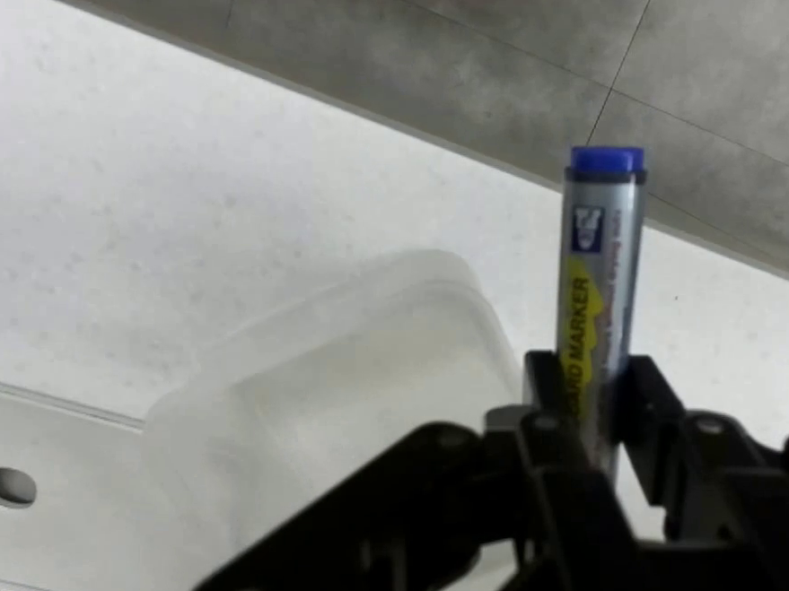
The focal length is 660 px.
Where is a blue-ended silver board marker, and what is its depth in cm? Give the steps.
Position in the image: (603, 191)
Endpoints: (558, 309), (631, 312)
Size in the image = √((631 − 558)² + (312 − 309)²) = 73 px
Physical size ≈ 1.7 cm
Distance from the camera = focal length × physical size ÷ size in the image = 660 × 1.7 ÷ 73 = 15.4 cm
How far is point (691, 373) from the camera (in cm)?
29.6
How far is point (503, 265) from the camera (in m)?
0.272
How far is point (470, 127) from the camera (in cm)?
111.2
